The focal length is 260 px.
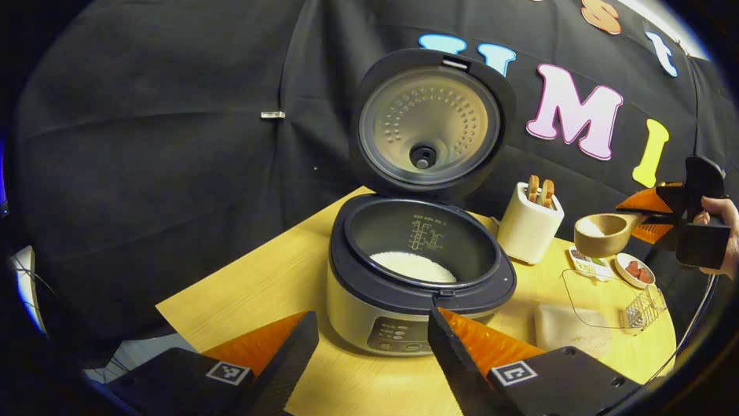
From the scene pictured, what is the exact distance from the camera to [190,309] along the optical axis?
0.283m

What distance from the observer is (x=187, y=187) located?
0.632 meters

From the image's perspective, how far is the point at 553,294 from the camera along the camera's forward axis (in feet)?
1.371

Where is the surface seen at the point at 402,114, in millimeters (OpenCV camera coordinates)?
(47, -150, 331)

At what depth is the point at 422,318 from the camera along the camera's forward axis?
210mm

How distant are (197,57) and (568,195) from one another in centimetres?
129.7

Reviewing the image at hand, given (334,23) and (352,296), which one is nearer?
(352,296)

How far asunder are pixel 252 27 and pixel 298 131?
1.672ft

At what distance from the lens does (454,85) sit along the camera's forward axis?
0.283m

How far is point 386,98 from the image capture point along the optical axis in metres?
0.310

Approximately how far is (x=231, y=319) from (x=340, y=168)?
2.446 ft

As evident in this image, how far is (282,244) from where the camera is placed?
1.636 ft

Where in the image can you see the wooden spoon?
(604,233)

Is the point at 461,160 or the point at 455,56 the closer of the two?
the point at 455,56

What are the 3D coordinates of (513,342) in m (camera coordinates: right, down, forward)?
(0.068, 0.074, 0.089)

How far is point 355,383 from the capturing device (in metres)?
0.239

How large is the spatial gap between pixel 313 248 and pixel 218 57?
2.345 feet

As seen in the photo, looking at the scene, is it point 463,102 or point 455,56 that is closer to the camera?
point 455,56
